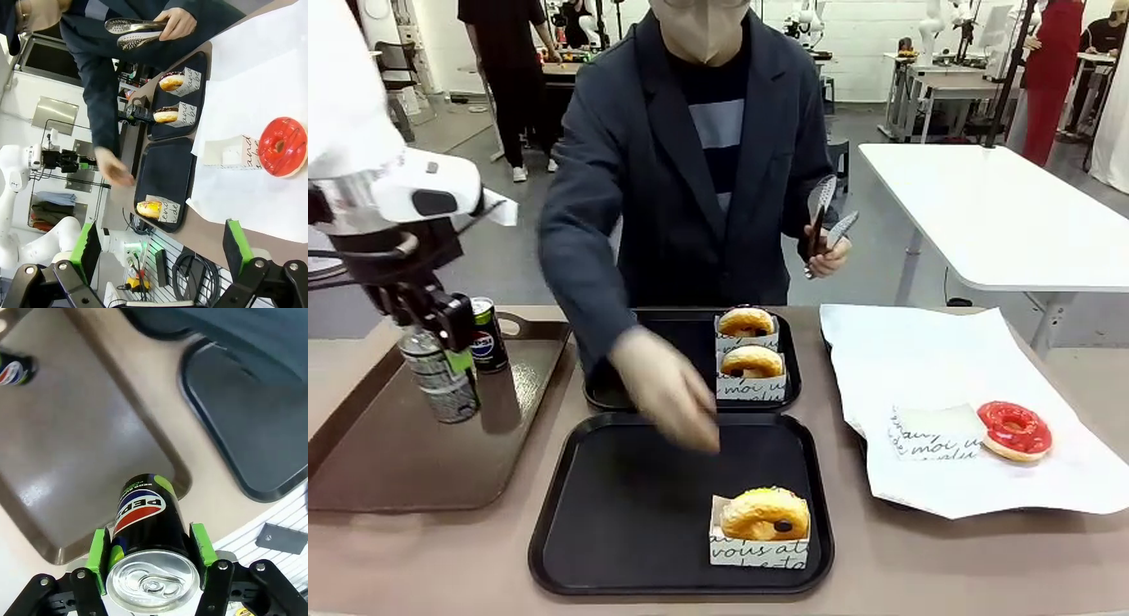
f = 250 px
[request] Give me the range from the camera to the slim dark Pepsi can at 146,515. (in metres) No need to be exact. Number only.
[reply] 0.14
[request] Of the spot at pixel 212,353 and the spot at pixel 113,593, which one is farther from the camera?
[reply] spot at pixel 212,353
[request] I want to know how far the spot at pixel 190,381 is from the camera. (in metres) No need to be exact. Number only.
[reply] 0.32
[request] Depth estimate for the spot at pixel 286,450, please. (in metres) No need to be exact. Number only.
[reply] 0.34
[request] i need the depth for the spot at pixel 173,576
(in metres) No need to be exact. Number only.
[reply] 0.11
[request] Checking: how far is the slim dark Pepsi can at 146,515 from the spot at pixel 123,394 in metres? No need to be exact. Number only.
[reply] 0.23
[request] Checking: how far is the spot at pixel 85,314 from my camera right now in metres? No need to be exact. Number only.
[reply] 0.30
